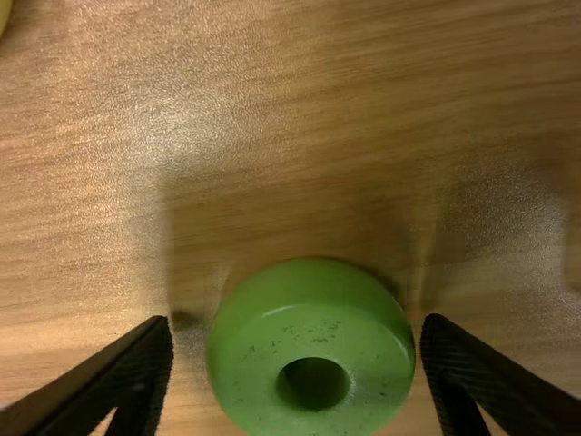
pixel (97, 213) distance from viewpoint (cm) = 8.8
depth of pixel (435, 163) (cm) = 8.4
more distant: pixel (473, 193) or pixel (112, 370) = pixel (473, 193)
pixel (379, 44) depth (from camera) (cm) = 7.4
